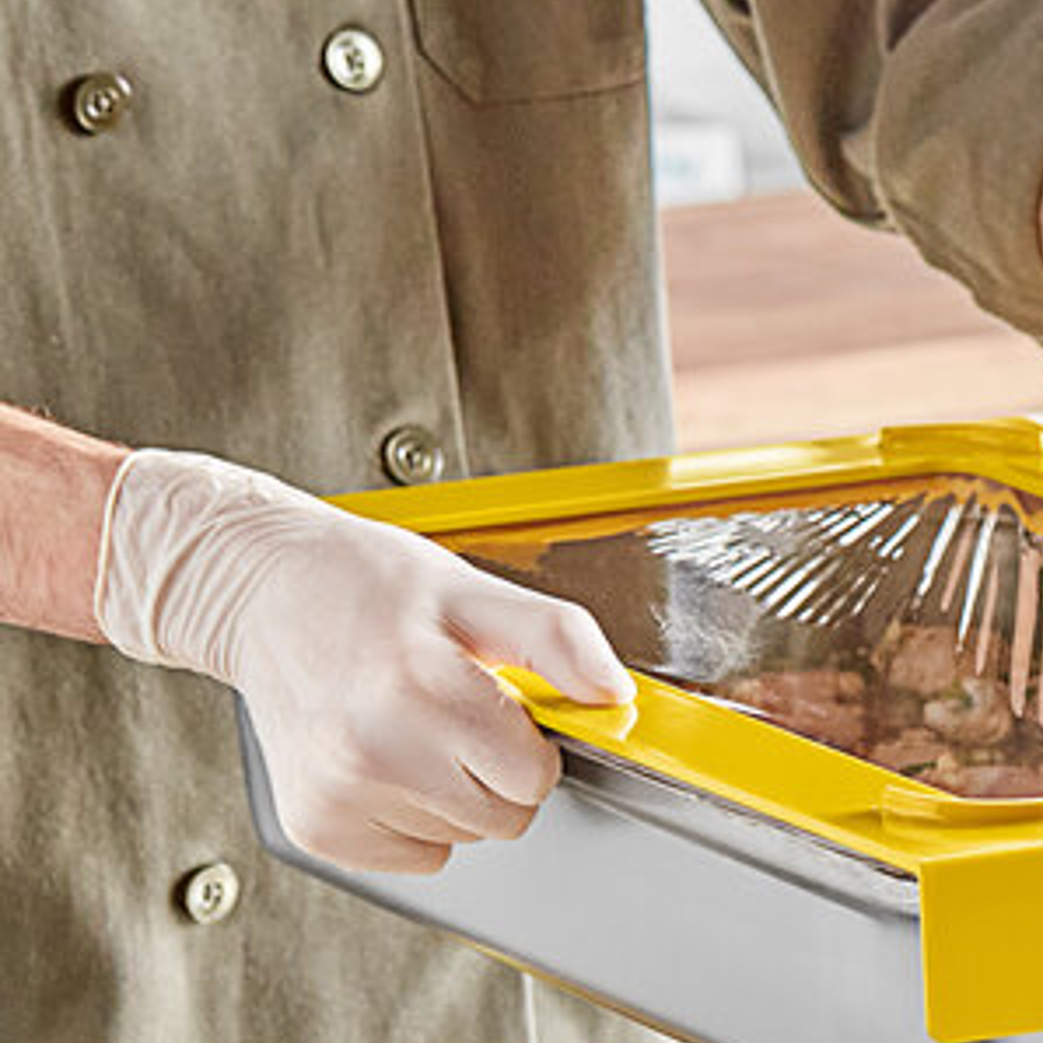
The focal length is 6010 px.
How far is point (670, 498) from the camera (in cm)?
212.1
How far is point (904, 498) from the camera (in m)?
2.126
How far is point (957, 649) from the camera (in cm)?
201.0
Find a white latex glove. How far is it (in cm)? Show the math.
Location: (348, 659)
Edge pixels: (110, 505), (551, 785)
Size in the image = √((551 − 110)² + (785 − 505)²) = 522 px
True size ≈ 16.6 cm
Depth = focal length × true size ÷ size in the image = 6010 × 16.6 ÷ 522 = 191.1 cm
